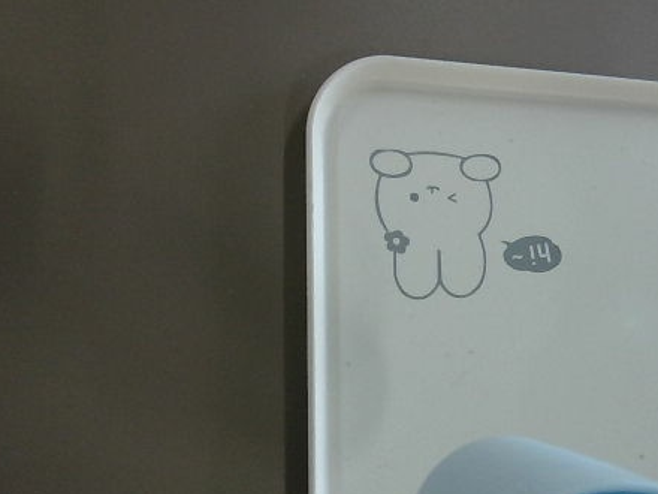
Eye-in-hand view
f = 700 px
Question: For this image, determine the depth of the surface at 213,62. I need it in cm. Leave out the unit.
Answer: 28.1

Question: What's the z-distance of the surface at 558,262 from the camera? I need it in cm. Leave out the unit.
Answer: 30.5

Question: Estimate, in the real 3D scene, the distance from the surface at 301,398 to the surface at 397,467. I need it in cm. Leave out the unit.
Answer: 4.8

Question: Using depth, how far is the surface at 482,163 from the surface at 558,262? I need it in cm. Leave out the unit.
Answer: 5.6

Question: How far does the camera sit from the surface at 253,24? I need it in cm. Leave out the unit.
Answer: 28.7

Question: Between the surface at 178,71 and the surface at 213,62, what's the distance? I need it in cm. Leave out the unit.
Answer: 1.4

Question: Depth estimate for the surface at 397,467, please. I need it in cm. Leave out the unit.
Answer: 27.8

